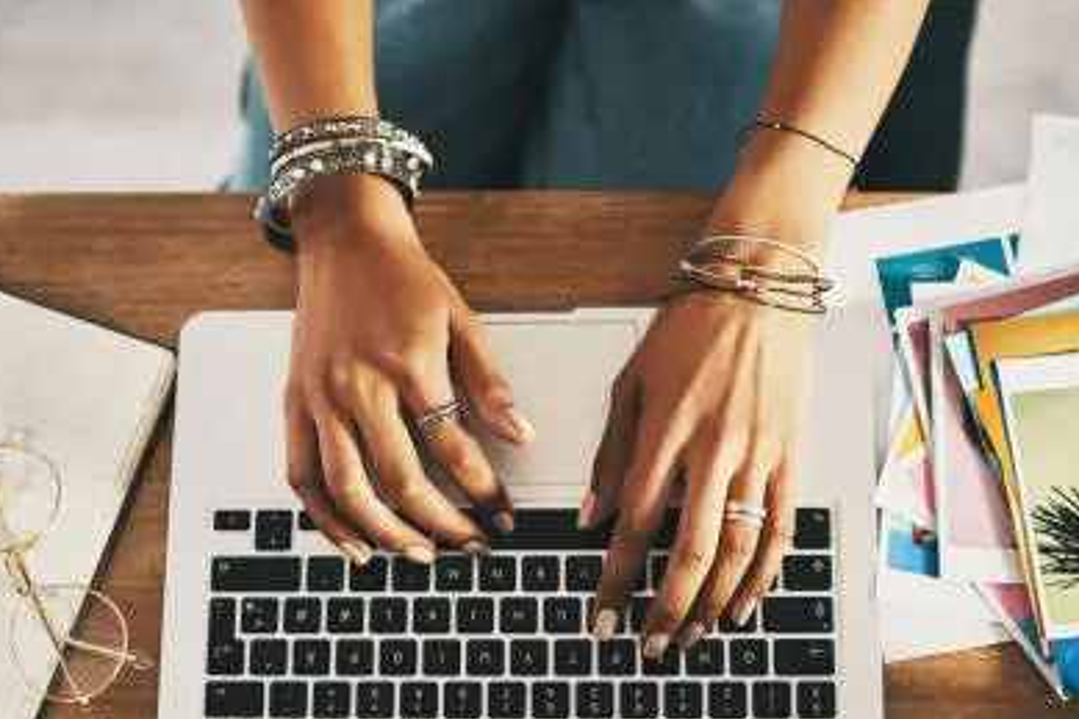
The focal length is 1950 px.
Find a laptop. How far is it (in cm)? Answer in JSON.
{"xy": [500, 667], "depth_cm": 83.6}
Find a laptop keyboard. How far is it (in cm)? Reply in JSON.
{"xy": [503, 648], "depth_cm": 83.7}
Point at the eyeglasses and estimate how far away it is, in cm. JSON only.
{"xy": [48, 612], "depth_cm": 85.8}
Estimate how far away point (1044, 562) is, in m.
0.85
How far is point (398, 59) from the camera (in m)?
1.00
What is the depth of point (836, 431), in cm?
85.8
